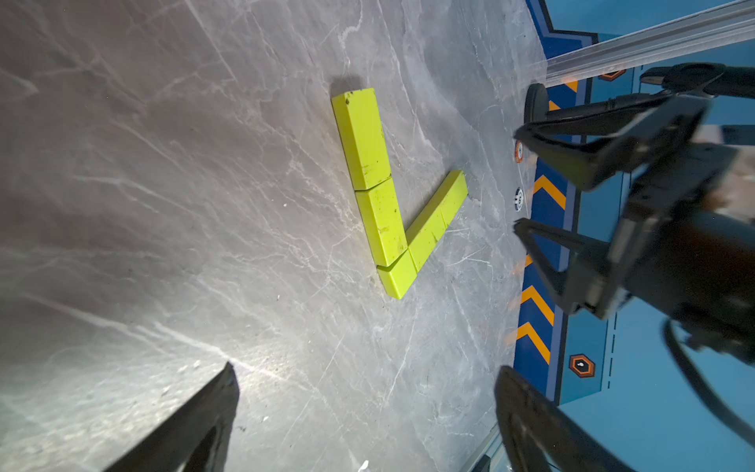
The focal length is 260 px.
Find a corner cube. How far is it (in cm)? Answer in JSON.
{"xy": [398, 273], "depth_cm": 22.1}
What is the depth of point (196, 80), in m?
0.120
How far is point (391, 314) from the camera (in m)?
0.245
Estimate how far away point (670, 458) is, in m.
0.481
